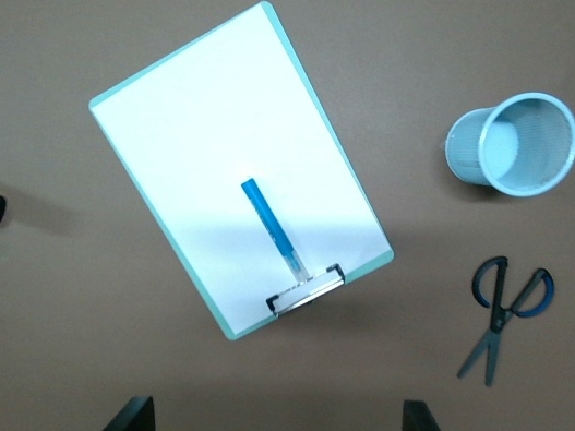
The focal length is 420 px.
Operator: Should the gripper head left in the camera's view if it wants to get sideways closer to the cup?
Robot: no
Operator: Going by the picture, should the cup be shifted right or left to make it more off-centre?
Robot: right
